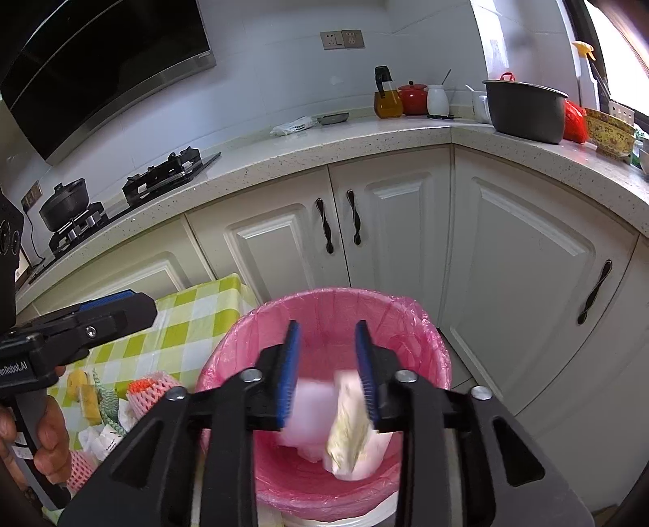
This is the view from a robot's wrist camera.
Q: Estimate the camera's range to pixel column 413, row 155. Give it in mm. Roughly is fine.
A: 472
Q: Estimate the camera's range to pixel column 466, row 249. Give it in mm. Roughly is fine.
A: 575
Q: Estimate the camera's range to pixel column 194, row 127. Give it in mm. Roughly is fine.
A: 773
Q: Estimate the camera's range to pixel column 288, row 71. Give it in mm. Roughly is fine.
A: 748
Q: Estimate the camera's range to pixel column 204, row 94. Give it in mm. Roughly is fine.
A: 711
